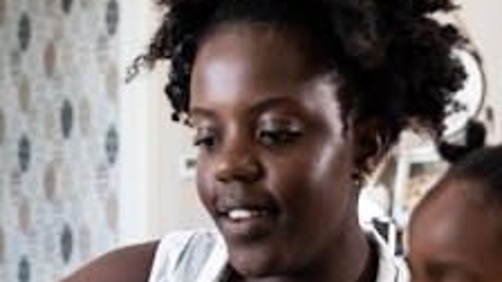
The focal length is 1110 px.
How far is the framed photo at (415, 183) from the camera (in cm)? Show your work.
Opposite edges: (436, 149), (391, 213)
Physical size ≈ 27.5 cm
Size in the image = √((436 - 391)² + (213 - 149)²) = 78 px
Depth = focal length × physical size / size in the image = 1110 × 27.5 / 78 = 391.3 cm
